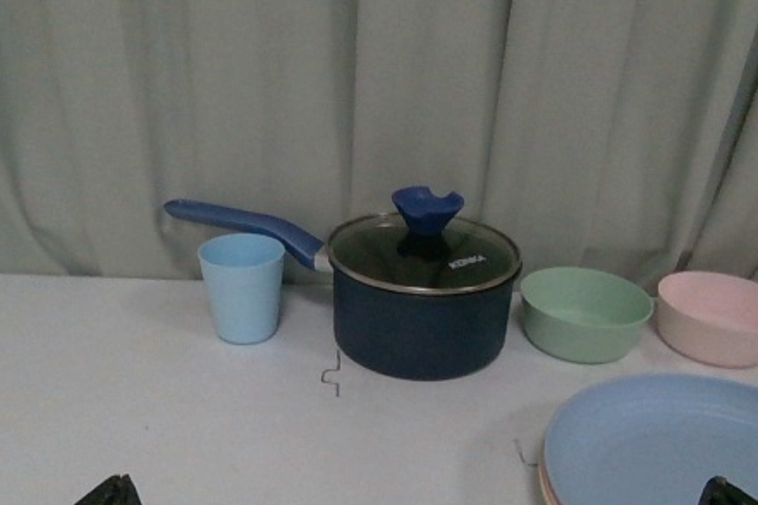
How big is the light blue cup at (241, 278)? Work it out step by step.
Physical size ≈ 10.3 cm
Opposite edges: (241, 234), (241, 344)
Apparent size = 344 − 234 = 110 px
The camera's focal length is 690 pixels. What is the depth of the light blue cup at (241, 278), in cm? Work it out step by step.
Distance = focal length × physical size / apparent size = 690 × 10.3 / 110 = 64.6 cm
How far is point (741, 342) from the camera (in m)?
0.595
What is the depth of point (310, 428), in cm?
52.4
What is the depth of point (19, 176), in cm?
66.2
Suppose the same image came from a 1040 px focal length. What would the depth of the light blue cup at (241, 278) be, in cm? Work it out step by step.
Distance = focal length × physical size / apparent size = 1040 × 10.3 / 110 = 97.4 cm
